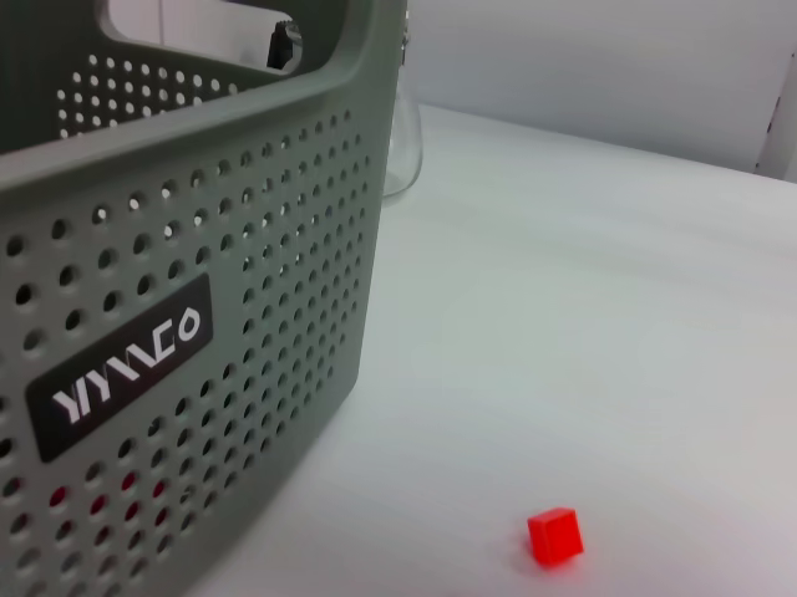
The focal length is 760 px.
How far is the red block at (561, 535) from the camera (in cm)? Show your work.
Physical size ≈ 1.8 cm
Endpoints: (531, 542), (579, 531)
Apparent size = √((579 − 531)² + (542 − 531)²) = 49 px
Distance = focal length × physical size / apparent size = 760 × 1.8 / 49 = 27.9 cm
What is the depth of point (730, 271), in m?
0.521
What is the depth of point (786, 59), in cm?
72.2
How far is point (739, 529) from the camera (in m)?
0.300
